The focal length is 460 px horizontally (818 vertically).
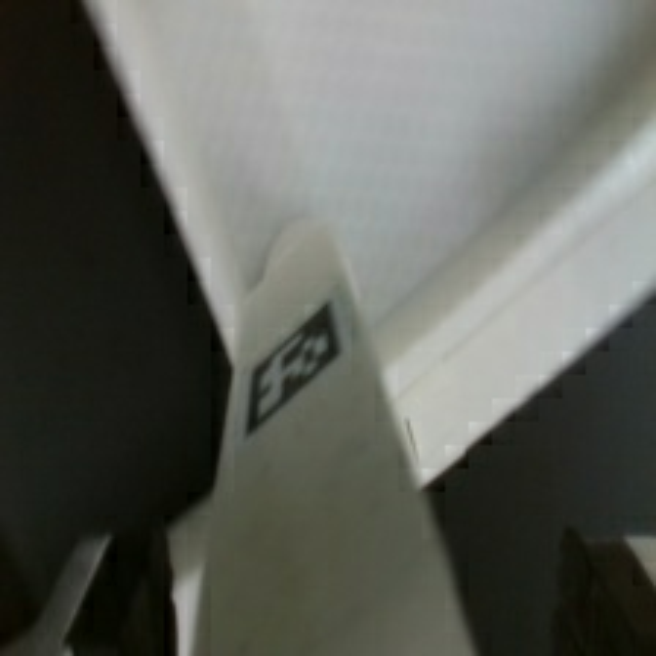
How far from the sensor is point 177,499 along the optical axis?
0.18 meters

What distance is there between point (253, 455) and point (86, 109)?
4.47 inches

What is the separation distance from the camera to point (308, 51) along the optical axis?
6.21 inches

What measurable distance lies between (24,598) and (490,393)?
184 mm

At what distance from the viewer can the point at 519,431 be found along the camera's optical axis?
193 millimetres

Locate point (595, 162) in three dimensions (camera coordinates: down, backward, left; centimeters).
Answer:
(-3.0, -15.6, -8.9)

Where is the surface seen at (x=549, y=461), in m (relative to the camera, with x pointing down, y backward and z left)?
(0.033, -0.197, -0.092)

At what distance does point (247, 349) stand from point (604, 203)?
0.12 metres

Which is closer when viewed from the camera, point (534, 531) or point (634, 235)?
point (634, 235)

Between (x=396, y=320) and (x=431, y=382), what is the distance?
20mm

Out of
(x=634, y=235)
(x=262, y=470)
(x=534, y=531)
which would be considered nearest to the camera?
(x=262, y=470)

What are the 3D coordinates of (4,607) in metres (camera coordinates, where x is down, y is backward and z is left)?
(0.064, -0.183, 0.130)

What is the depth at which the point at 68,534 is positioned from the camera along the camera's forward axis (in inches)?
7.09

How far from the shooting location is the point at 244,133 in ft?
0.53

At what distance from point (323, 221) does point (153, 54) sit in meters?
0.06

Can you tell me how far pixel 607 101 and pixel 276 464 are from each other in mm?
158

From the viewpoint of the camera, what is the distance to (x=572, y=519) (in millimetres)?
204

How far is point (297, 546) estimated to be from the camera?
61mm

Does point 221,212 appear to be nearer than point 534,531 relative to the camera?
Yes

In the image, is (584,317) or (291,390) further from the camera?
(584,317)

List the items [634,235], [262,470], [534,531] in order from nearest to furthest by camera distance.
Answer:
[262,470], [634,235], [534,531]

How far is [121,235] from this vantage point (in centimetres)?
16.3

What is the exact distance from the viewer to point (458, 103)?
16.6 centimetres
